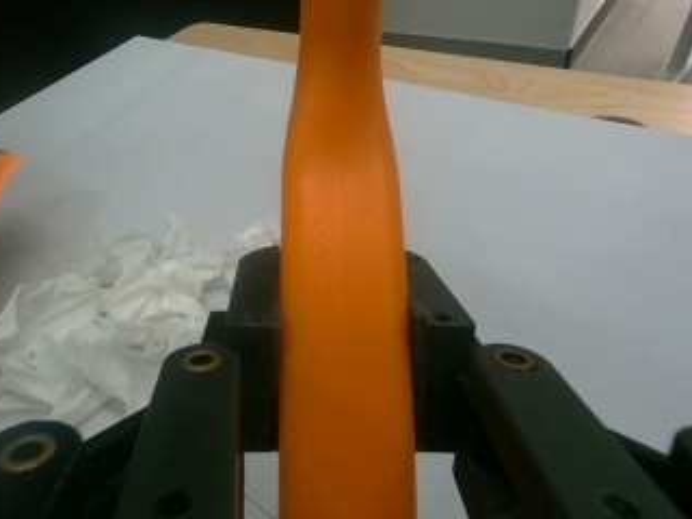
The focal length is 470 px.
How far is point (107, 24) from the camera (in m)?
0.635
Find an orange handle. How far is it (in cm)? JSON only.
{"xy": [347, 435], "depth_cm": 7.4}
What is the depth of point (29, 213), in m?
0.373
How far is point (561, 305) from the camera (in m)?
0.224
